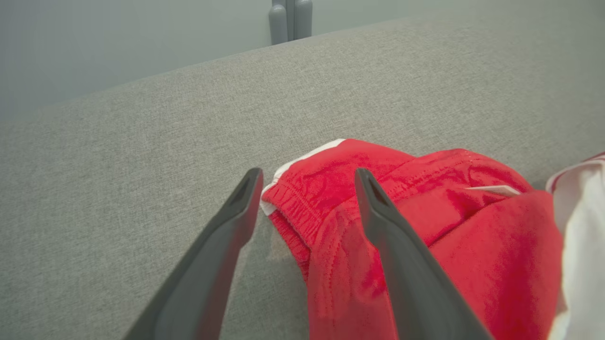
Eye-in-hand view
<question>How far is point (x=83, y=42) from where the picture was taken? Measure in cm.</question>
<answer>The camera is 39.4 centimeters from point (x=83, y=42).</answer>
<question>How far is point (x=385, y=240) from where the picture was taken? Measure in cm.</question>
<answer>The camera is 7.5 centimeters from point (x=385, y=240).</answer>
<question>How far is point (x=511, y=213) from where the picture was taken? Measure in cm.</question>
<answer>The camera is 13.1 centimeters from point (x=511, y=213).</answer>
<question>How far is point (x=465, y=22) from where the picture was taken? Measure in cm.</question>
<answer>The camera is 30.1 centimeters from point (x=465, y=22).</answer>
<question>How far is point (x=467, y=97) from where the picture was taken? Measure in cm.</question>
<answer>The camera is 22.8 centimeters from point (x=467, y=97).</answer>
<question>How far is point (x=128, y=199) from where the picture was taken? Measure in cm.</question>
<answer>The camera is 17.1 centimeters from point (x=128, y=199).</answer>
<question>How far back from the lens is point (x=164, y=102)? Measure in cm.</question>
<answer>Maybe 22.0 centimeters.</answer>
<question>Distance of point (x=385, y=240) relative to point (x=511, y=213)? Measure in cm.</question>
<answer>About 11.0 centimeters, straight-line.</answer>
